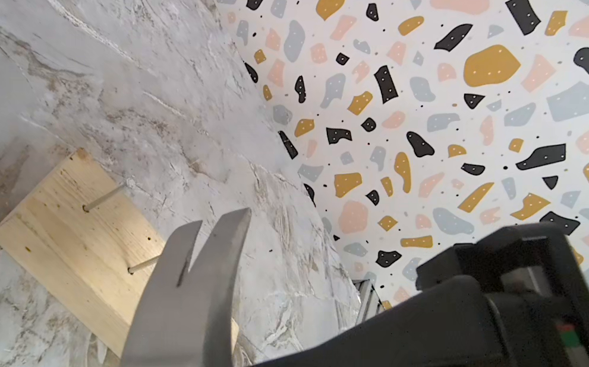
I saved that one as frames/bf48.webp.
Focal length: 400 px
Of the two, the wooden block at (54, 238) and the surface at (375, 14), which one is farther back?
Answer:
surface at (375, 14)
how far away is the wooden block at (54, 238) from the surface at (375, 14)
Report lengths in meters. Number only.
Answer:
0.602
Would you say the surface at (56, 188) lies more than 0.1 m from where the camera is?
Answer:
yes
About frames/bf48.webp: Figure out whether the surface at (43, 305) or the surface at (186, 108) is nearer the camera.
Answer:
surface at (43, 305)
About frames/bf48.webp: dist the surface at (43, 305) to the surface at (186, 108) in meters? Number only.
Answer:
0.291
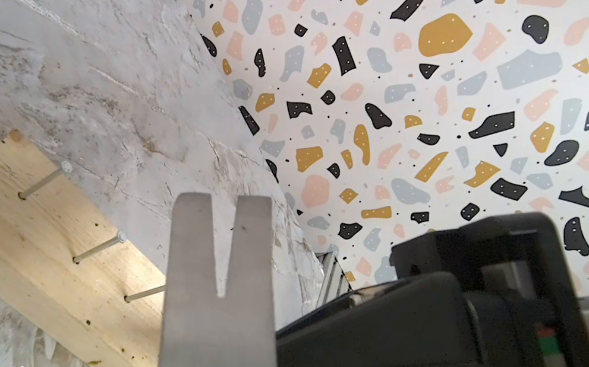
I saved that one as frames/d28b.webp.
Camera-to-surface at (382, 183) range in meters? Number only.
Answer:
0.749
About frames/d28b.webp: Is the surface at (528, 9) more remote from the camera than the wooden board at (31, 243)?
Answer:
yes
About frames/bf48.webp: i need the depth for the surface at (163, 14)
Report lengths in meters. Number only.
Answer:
0.501
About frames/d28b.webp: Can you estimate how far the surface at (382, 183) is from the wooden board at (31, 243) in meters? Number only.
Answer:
0.616
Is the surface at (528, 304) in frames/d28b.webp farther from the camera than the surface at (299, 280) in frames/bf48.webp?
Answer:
no
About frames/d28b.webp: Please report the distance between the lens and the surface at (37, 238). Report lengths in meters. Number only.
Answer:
0.215
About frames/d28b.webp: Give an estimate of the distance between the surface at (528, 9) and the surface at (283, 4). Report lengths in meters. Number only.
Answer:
0.327
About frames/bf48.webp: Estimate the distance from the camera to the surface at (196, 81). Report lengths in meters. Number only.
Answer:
0.515
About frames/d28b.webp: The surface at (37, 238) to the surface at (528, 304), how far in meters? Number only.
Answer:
0.234
